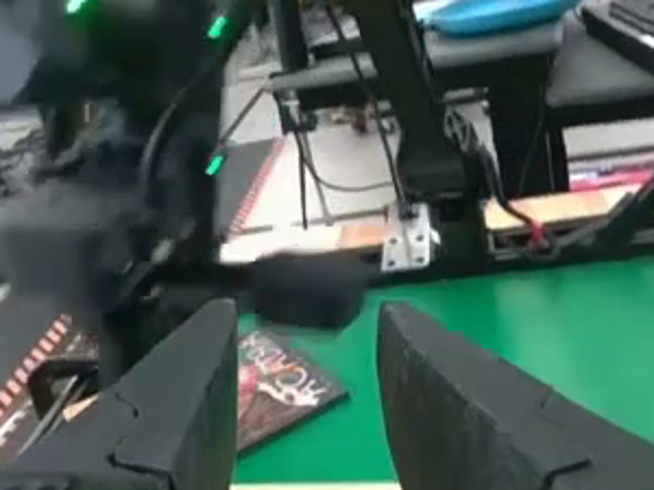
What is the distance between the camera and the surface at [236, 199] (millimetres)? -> That's 3704 mm.
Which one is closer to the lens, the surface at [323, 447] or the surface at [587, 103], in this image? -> It's the surface at [323, 447].
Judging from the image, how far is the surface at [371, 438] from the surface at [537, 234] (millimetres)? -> Estimated: 316 mm.
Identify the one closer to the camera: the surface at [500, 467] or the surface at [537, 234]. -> The surface at [500, 467], by the look of it.
